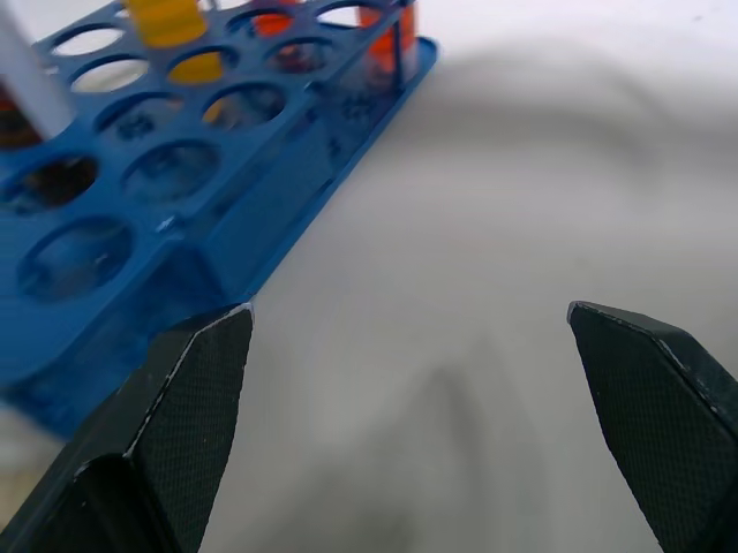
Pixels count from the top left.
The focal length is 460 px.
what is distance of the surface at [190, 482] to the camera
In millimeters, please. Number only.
68

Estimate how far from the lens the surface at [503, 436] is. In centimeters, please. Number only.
11.9

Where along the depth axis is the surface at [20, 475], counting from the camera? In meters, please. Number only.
0.120

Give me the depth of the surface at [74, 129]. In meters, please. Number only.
0.142

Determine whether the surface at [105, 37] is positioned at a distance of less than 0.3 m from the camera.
Yes.

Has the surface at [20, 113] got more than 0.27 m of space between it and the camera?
No.

